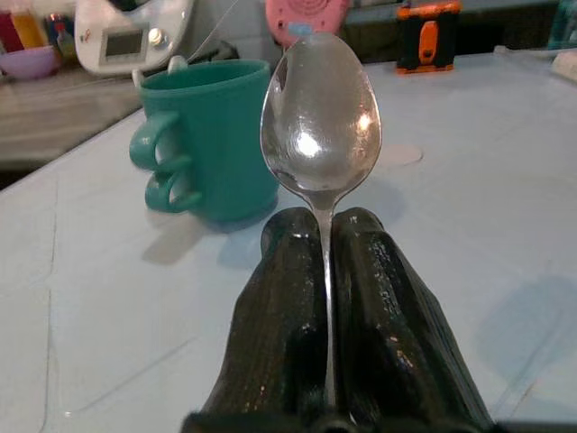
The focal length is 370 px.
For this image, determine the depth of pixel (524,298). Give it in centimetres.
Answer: Its depth is about 16.9 cm.
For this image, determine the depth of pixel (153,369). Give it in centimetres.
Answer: Its depth is about 16.1 cm.
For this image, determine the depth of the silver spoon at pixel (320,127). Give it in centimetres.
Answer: Its depth is about 11.8 cm.
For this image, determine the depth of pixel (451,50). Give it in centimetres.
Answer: Its depth is about 51.2 cm.
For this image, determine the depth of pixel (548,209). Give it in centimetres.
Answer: Its depth is about 22.4 cm.
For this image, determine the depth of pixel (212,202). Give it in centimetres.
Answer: Its depth is about 22.6 cm.
